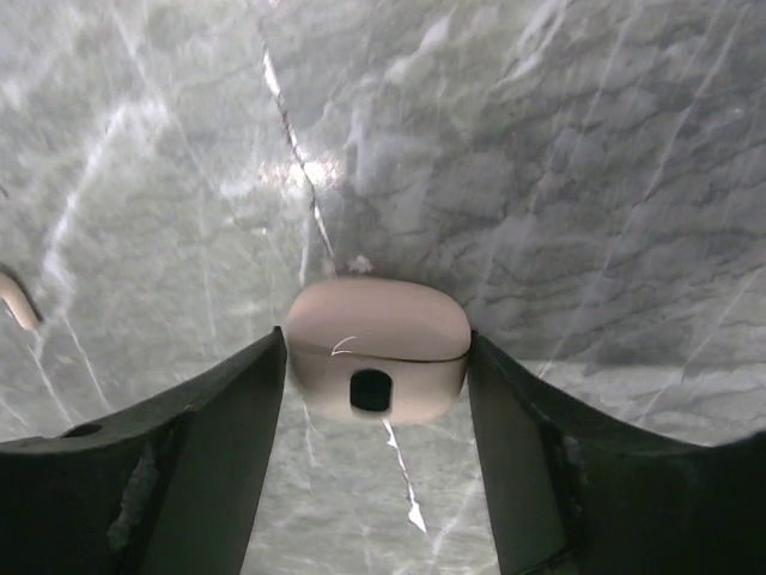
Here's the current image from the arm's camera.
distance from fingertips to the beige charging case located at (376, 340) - 2.1 cm.
